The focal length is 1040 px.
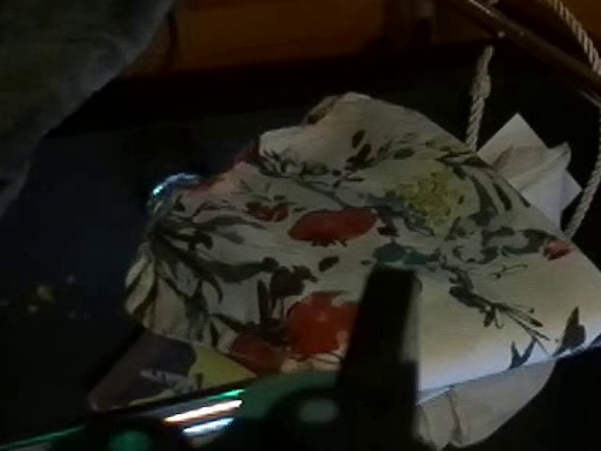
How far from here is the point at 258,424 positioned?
118 millimetres

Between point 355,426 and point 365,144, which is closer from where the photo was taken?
point 355,426

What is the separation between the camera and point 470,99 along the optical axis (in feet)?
3.134

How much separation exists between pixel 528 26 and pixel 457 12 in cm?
8.9

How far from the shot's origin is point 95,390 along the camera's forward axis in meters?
0.966

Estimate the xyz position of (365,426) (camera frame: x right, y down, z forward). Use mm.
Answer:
(7, 22, 114)

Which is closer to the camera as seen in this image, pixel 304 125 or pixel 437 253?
pixel 437 253

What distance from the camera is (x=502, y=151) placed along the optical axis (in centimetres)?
98.9

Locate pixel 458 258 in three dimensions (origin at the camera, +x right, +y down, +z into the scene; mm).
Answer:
(91, 19, 592)

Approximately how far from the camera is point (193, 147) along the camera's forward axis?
34.78 inches

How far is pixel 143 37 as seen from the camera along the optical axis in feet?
1.571

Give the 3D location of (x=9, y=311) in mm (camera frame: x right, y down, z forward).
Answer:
(-231, 70, 911)

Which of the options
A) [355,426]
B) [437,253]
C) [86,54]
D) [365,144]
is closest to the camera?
[355,426]

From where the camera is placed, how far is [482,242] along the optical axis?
1.976 feet

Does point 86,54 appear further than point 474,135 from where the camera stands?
No

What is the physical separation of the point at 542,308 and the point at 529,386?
1.653ft

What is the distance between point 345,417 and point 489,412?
955 millimetres

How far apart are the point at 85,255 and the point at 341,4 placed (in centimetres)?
58.2

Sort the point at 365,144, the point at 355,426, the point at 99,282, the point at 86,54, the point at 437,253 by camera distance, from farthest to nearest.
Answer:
the point at 99,282 > the point at 365,144 > the point at 437,253 > the point at 86,54 > the point at 355,426

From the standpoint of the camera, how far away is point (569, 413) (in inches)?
45.89

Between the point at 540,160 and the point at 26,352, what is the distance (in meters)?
0.489

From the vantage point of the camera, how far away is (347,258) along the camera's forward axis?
0.592m

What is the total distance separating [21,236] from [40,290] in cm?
5.1
